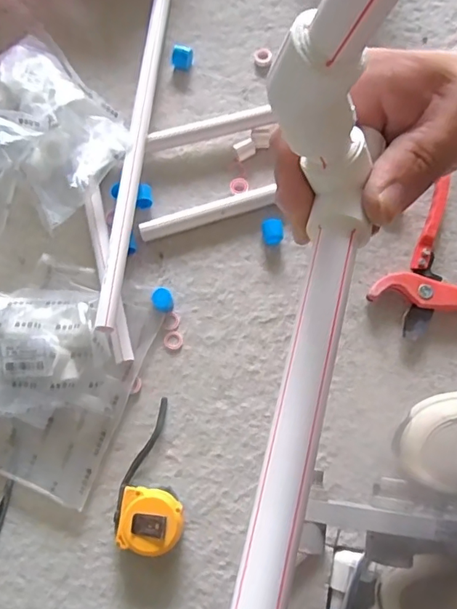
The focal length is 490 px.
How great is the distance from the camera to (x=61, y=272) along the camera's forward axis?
562 millimetres

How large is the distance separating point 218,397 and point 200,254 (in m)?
0.168

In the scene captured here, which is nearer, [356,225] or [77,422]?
[356,225]

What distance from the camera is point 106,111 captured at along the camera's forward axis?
23.68 inches

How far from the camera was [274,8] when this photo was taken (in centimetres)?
66.5

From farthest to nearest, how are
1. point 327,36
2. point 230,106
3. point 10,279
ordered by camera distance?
point 230,106 → point 10,279 → point 327,36

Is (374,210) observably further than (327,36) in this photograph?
Yes

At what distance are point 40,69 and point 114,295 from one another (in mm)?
289

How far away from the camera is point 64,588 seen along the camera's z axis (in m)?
0.483

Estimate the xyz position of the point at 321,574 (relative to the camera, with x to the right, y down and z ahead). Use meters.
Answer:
(0.096, 0.280, 0.486)

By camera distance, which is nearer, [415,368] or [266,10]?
[415,368]

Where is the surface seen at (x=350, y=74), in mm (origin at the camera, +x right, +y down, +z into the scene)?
(42, -78, 179)

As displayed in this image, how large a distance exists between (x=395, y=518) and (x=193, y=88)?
53.9cm

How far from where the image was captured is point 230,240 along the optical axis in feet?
1.928

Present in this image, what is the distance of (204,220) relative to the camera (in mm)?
576

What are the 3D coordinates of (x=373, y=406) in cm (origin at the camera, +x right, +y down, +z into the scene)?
(16.0, 11.5, 53.6)

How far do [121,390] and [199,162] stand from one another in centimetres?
29.2

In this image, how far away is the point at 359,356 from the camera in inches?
21.68

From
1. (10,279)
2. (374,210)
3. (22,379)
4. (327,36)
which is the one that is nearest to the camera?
(327,36)

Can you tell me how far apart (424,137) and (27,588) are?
0.538 m

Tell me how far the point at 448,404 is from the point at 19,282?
1.591 feet

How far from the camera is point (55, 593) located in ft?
1.577

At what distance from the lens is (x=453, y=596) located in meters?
0.434
